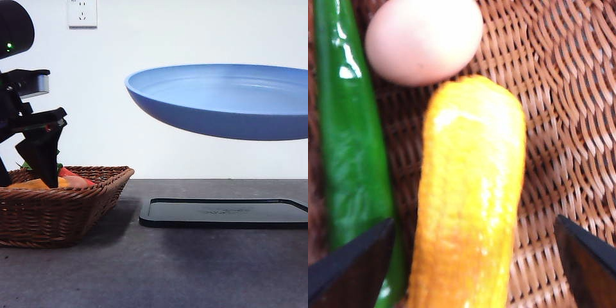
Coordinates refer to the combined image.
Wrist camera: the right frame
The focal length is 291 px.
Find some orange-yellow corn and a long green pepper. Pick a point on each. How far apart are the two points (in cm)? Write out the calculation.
Orange-yellow corn: at (471, 193), depth: about 12.2 cm
Long green pepper: at (352, 142), depth: about 13.4 cm
Gap in the image plane: about 5.9 cm
Depth gap = 13.4 - 12.2 = 1.2 cm
Total distance = sqrt(gap in the image plane^2 + depth gap^2) = sqrt(5.9^2 + 1.2^2) = 6.0 cm
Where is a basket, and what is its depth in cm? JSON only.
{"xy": [599, 128], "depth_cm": 15.9}
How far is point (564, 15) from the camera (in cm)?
16.5
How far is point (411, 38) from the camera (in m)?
0.141
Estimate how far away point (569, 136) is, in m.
0.173
